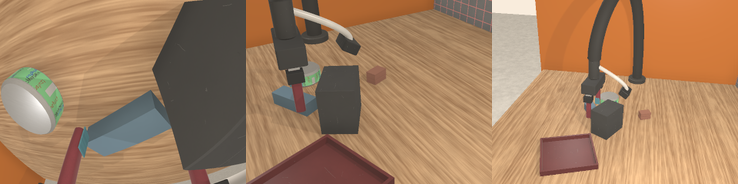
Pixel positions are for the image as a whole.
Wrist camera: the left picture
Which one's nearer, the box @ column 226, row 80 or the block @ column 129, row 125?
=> The box.
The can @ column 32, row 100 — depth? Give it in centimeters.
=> About 11.1 centimeters.
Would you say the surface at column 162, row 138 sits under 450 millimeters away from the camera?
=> yes
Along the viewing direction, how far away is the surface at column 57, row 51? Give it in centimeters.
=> Looks like 11.9 centimeters.
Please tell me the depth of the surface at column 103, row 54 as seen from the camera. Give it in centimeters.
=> Around 12.0 centimeters.
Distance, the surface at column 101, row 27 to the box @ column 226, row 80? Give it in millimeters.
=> It's about 103 millimeters.
